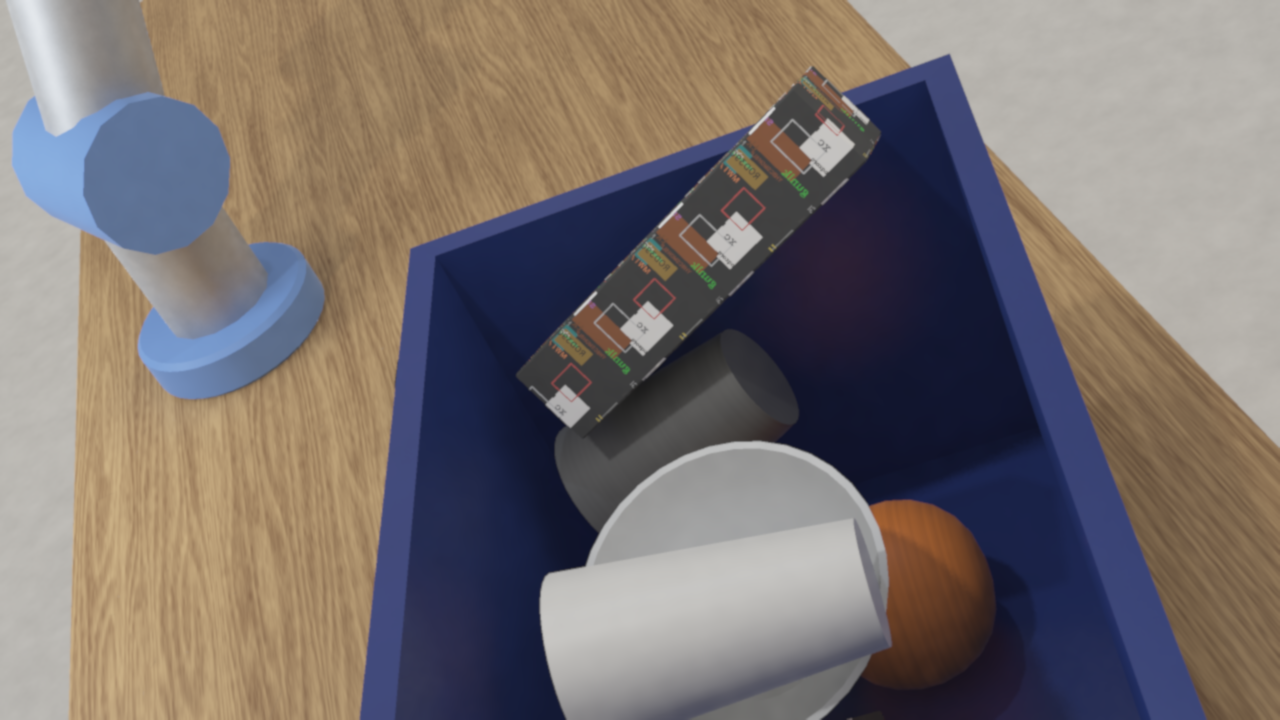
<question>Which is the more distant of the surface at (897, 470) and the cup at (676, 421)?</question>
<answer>the surface at (897, 470)</answer>
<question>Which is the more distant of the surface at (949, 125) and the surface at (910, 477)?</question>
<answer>the surface at (910, 477)</answer>
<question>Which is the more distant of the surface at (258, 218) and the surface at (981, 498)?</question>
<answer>the surface at (258, 218)</answer>
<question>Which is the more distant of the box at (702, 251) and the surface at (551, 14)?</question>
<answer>the surface at (551, 14)</answer>
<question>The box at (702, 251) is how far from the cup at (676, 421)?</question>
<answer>~9 centimetres</answer>
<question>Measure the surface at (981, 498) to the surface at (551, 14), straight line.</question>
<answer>~73 centimetres</answer>
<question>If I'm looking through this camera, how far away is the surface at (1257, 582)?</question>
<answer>~73 centimetres</answer>
